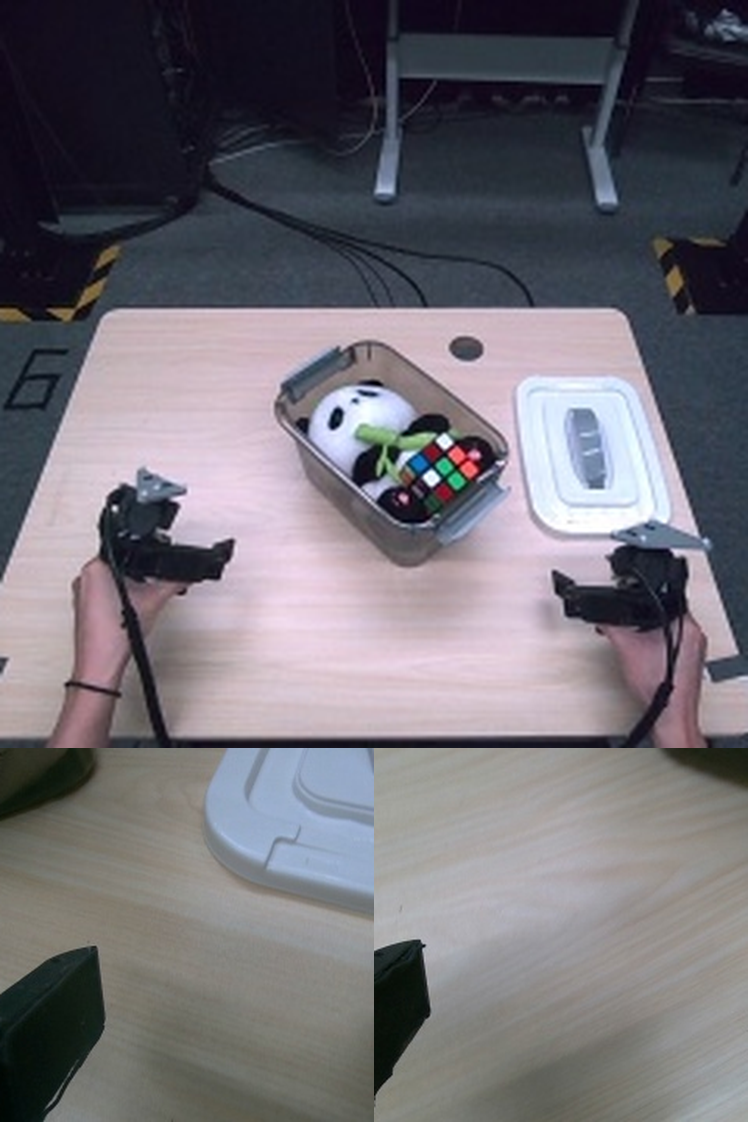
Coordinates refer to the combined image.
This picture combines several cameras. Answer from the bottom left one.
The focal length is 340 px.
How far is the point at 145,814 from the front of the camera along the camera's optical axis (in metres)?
0.17

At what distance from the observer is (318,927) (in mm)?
121

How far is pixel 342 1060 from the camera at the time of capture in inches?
3.89

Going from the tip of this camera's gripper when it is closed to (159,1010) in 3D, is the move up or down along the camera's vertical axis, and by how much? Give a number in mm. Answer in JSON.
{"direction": "down", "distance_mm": 19}

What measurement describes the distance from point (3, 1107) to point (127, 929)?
0.08 meters

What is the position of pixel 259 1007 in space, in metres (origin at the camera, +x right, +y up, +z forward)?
(0.024, -0.024, 0.112)

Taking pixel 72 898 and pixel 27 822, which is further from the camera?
pixel 27 822

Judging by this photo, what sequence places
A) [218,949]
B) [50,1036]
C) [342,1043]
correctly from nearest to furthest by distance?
[50,1036] < [342,1043] < [218,949]

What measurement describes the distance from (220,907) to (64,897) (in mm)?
67

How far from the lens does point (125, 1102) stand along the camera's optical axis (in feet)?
0.35

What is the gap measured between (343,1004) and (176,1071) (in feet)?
0.19

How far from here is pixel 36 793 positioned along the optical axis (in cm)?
17.4

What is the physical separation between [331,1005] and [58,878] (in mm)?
124

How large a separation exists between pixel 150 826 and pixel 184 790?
2.7 centimetres

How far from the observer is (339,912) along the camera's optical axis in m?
0.12

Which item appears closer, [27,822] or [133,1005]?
[133,1005]

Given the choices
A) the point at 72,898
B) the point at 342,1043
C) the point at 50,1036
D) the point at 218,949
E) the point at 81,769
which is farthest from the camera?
the point at 81,769

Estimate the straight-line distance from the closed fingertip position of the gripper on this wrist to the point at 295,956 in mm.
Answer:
17

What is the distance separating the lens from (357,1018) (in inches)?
4.07

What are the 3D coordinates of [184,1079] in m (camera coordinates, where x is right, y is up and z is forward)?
(0.000, -0.045, 0.106)

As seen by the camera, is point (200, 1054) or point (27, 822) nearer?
point (200, 1054)

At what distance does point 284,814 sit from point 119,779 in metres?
0.09

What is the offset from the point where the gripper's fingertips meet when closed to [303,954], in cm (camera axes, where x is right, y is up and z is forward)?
(1.8, -0.1, 0.7)

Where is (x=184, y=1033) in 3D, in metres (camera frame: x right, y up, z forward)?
(0.000, -0.033, 0.113)

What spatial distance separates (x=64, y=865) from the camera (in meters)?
0.16

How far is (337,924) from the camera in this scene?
12.0 centimetres

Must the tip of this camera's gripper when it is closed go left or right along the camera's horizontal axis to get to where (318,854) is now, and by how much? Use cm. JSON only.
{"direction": "right", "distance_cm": 2.6}
